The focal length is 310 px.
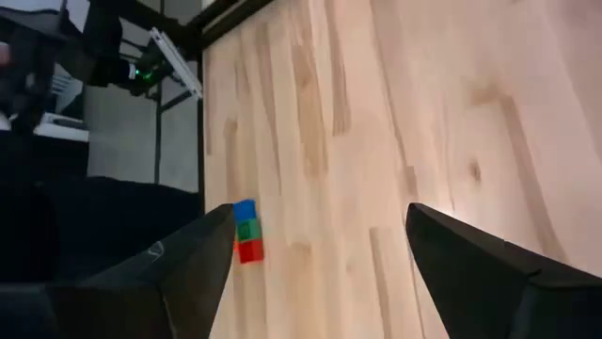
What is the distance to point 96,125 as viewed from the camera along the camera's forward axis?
11.412 ft

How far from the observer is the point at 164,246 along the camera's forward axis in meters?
0.073

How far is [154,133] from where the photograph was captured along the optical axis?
2.630 m

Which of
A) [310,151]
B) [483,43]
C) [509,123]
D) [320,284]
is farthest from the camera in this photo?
[310,151]

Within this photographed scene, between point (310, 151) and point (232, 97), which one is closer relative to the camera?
point (310, 151)

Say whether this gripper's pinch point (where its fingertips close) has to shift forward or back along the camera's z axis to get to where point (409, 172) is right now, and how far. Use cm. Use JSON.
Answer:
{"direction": "forward", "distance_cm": 24.8}

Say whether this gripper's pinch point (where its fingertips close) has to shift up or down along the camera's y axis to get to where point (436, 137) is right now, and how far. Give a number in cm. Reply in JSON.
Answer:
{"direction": "up", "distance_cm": 5.2}

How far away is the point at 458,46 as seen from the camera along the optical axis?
343 millimetres

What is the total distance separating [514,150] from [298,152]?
10.54 inches

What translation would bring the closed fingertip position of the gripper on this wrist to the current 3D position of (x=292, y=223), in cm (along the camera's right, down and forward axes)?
(-2.1, 6.4, 34.0)

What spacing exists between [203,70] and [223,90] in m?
0.096

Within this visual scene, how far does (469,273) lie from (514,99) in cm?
30.3

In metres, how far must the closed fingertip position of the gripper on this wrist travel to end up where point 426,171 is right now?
0.272

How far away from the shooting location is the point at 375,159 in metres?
0.385

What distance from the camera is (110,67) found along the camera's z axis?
734 millimetres

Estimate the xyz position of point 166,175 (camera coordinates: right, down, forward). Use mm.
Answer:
(-1051, 64, 2412)

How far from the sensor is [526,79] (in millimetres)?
300

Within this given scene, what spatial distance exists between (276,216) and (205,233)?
0.395 meters

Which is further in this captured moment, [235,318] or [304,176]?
[235,318]

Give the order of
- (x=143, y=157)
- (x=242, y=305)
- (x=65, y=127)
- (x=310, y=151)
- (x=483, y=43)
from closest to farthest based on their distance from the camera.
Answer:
1. (x=483, y=43)
2. (x=310, y=151)
3. (x=242, y=305)
4. (x=143, y=157)
5. (x=65, y=127)

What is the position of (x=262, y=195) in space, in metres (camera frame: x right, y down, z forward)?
(-0.058, 0.045, 0.493)

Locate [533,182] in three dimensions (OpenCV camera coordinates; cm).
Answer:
(22.1, 1.4, 28.5)

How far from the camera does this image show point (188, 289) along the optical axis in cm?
6.9

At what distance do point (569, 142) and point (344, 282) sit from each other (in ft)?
0.901

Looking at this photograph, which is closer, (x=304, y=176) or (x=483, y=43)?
(x=483, y=43)

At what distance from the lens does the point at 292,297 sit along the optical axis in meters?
0.431

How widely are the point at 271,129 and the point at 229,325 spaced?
0.327m
